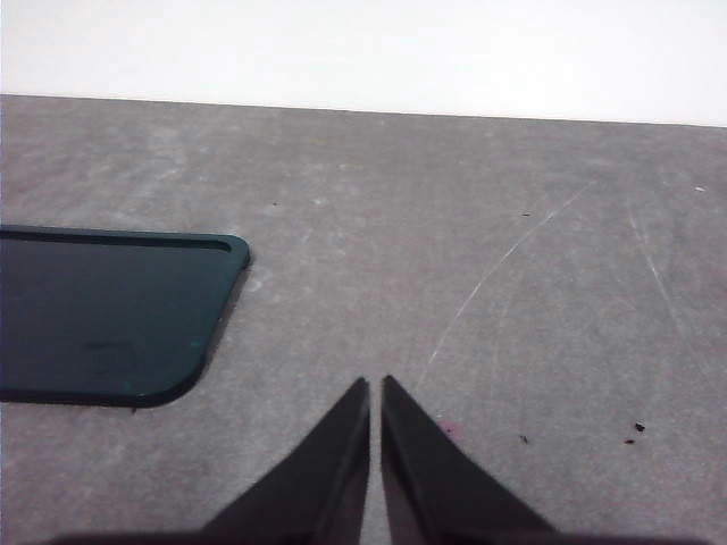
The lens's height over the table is 8.2 in.
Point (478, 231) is 0.0 in above the table.
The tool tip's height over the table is 4.5 in.
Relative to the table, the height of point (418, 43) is 3.4 in.
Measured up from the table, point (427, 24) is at 4.3 in.
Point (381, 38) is 3.6 in above the table.
